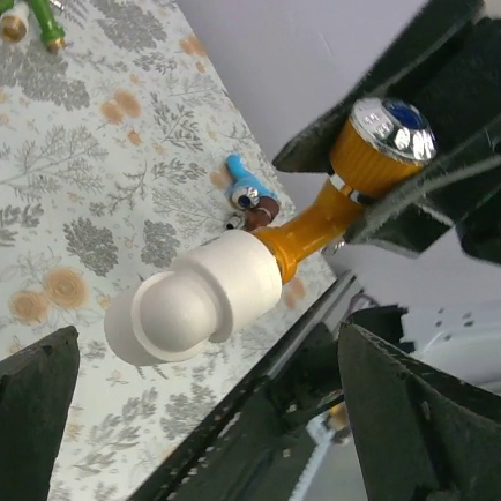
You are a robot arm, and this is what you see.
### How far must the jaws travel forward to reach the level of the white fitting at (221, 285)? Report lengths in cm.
1.8 cm

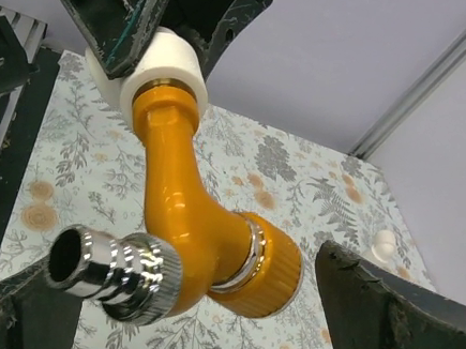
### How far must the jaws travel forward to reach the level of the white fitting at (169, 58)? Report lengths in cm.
7.0 cm

